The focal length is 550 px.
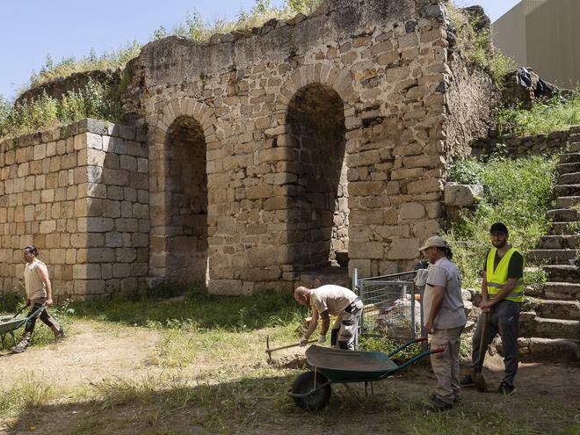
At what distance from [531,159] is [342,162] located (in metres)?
3.60

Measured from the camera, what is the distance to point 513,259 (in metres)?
5.08

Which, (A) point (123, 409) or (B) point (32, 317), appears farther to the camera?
(B) point (32, 317)

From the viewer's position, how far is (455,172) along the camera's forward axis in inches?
338

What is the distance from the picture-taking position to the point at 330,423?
14.3 feet

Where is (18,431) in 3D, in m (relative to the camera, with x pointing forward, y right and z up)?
(4.64, -2.29, -1.81)

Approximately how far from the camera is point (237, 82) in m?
10.5

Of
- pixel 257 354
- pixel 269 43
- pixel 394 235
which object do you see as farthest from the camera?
pixel 269 43

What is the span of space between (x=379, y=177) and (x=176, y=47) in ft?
17.4

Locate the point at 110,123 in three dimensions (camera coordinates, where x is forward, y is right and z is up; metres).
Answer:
(11.11, -3.63, 1.90)

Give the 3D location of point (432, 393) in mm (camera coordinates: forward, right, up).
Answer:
(4621, 1209, -1487)

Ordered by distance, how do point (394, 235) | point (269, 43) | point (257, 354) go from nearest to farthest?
point (257, 354)
point (394, 235)
point (269, 43)

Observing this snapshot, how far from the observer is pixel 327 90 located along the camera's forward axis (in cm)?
991

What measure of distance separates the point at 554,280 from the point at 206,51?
24.9ft

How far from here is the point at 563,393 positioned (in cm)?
503

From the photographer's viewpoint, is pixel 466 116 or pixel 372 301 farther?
pixel 466 116

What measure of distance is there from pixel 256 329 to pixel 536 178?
4.98 m

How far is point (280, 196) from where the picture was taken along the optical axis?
385 inches

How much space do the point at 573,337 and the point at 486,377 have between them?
139 cm

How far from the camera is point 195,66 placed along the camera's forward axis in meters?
11.0

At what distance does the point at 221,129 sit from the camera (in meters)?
10.6

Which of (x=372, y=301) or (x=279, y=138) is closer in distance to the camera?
(x=372, y=301)

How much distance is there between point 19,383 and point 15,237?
6.77 meters
